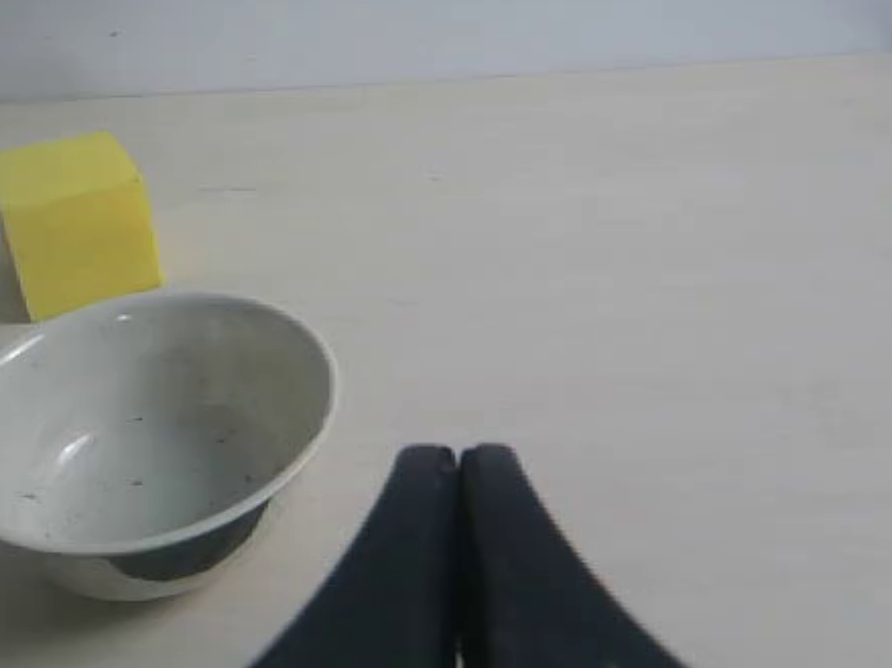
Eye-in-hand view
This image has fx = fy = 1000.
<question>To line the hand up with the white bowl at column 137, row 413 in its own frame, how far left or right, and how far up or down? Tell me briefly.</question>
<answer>Go 112 mm left and 112 mm down.</answer>
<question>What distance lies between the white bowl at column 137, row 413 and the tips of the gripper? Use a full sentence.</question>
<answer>From the fingertips, the distance to the white bowl at column 137, row 413 comes to 270 mm.</answer>
